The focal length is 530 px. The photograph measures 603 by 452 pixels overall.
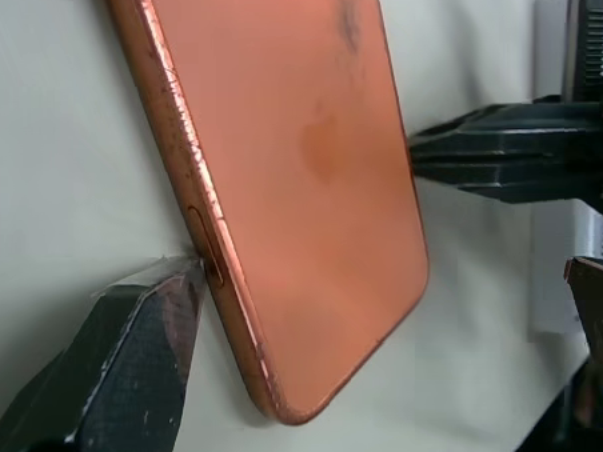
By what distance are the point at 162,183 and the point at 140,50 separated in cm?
2.3

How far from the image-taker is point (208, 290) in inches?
4.09

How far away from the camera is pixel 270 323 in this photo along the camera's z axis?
0.341 ft

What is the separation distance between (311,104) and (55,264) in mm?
60

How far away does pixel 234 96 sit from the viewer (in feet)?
0.320

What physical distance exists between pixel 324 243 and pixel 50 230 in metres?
0.055

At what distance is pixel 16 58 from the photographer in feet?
0.263

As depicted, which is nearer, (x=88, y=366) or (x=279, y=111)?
(x=88, y=366)

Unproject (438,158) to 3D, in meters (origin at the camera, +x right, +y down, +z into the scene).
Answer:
(0.038, -0.019, 0.144)

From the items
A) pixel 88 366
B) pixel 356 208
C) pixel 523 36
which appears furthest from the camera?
pixel 523 36

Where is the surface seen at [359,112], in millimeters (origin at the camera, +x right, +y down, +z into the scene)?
(14, -28, 128)

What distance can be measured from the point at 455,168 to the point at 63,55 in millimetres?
100

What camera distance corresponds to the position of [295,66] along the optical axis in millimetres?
110

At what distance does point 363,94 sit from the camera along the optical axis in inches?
5.06

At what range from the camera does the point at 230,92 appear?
3.82 inches

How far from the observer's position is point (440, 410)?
6.99 inches

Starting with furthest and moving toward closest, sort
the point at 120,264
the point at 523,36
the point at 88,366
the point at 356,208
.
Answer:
the point at 523,36, the point at 356,208, the point at 120,264, the point at 88,366

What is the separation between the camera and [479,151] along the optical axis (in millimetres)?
140

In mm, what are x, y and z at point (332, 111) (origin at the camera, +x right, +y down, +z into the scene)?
(7, -26, 120)

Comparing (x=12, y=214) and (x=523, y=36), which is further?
(x=523, y=36)

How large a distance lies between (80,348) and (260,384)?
0.048 metres

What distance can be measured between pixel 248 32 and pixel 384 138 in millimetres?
50

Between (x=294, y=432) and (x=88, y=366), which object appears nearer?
(x=88, y=366)
